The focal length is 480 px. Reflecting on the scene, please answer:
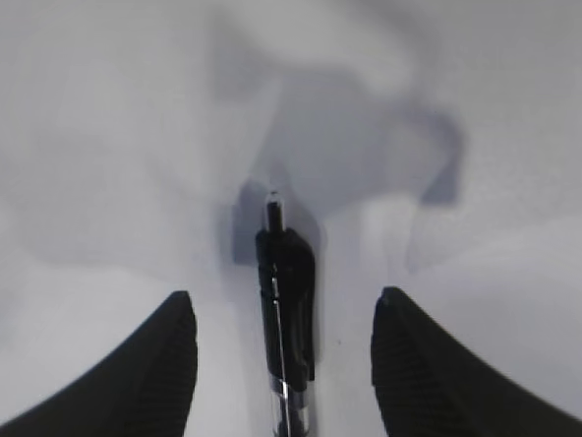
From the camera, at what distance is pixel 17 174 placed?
135 millimetres

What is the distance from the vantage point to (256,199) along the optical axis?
13.4 centimetres

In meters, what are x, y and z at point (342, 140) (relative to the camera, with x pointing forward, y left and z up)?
(0.126, -0.014, 0.021)

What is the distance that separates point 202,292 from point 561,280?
10.3 centimetres

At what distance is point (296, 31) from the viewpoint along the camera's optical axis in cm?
11.7

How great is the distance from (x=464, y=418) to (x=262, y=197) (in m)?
0.080

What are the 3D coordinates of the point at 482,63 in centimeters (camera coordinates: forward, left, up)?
(11.8, -4.6, 3.8)

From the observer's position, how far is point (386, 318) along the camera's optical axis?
105 mm

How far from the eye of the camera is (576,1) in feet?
0.366

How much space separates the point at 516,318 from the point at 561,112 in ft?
0.195

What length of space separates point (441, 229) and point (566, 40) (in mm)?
55

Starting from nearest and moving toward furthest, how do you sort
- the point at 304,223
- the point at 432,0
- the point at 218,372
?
the point at 432,0, the point at 304,223, the point at 218,372

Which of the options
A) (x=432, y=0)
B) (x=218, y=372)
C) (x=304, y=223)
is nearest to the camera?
(x=432, y=0)

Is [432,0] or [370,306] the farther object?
[370,306]

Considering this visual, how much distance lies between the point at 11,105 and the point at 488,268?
5.41 inches

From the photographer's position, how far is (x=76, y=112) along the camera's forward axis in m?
0.127

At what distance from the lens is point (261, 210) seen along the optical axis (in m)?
0.135

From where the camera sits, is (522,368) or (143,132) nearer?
(143,132)

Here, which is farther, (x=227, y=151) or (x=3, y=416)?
(x=3, y=416)

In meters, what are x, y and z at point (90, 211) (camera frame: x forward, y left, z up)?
(0.138, 0.057, 0.002)

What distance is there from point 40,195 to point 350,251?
8.9 cm

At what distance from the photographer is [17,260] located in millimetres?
145

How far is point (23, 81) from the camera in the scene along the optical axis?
0.410ft
